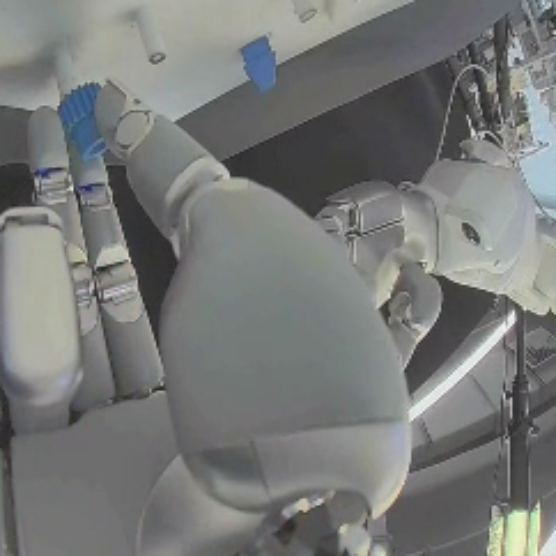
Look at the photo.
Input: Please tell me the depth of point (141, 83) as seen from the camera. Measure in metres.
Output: 0.16 metres.
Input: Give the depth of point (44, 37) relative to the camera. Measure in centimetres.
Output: 8 centimetres.
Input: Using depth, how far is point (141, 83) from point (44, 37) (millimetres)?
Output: 85 millimetres.
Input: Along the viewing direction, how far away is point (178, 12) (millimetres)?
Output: 112 millimetres.
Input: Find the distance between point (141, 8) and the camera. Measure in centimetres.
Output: 10 centimetres.
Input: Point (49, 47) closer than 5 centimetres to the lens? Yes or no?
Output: No.
